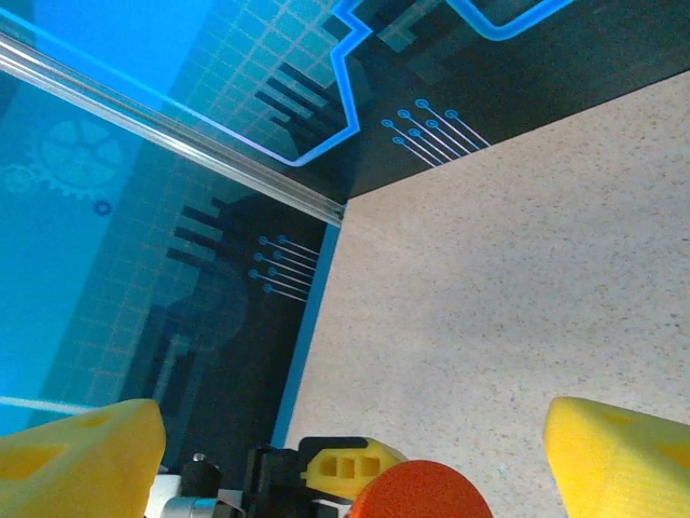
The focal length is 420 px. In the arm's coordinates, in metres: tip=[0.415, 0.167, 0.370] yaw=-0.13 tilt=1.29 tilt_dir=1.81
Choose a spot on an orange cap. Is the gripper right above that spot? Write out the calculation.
Orange cap: pixel (417, 488)
Spot straight below the gripper: right of the picture
Offset right in the picture ≈ -0.043 m
Offset up in the picture ≈ -0.003 m
Picture right, in the arm's axes = (cos(yaw), sin(yaw)) = (cos(-0.13), sin(-0.13)) = (0.992, -0.130)
Picture up, in the arm's axes = (-sin(yaw), cos(yaw)) = (0.130, 0.992)
Move = offset right * picture right + offset up * picture up = -0.043 * (0.992, -0.130) + (-0.003) * (0.130, 0.992) = (-0.043, 0.003) m
Target = tip + move = (0.415, 0.167) + (-0.043, 0.003) = (0.372, 0.170) m
Distance to move = sqrt((-0.043)^2 + 0.003^2) = 0.043 m
Lined up (within 0.02 m)? 0.043 >= 0.02, so no
